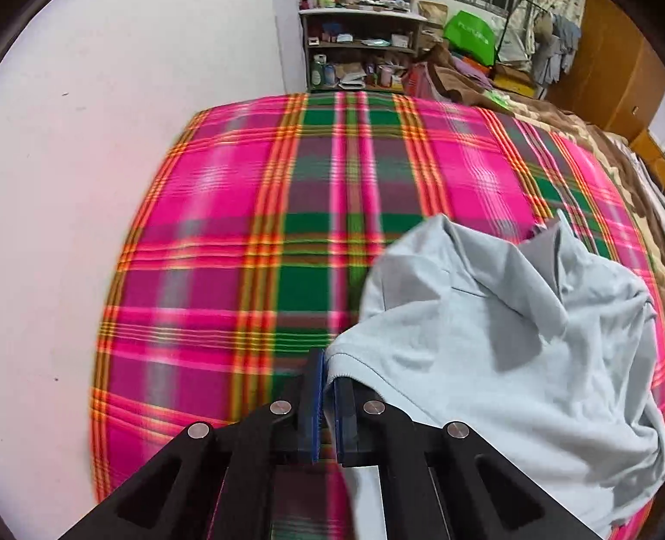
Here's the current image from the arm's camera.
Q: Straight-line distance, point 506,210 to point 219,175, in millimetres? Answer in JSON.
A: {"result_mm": 275}
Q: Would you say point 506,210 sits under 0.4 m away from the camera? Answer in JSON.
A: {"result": true}
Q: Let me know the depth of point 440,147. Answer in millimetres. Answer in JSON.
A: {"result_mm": 246}
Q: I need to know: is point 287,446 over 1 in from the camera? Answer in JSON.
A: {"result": true}
